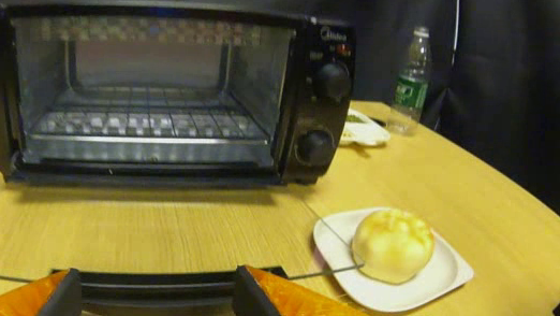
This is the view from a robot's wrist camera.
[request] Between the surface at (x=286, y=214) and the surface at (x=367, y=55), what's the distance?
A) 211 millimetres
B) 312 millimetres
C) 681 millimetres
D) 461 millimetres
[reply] C) 681 millimetres
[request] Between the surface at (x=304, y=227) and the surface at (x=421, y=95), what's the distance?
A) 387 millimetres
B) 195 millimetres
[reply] A) 387 millimetres
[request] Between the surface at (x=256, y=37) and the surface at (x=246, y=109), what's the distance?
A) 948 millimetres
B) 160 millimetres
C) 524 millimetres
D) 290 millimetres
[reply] B) 160 millimetres
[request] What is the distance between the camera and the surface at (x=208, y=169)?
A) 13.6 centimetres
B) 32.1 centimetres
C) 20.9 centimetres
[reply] B) 32.1 centimetres
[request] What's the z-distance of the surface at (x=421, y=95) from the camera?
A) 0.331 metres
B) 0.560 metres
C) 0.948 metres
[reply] B) 0.560 metres
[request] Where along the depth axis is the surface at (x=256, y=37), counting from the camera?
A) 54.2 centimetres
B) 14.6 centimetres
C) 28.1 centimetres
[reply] C) 28.1 centimetres
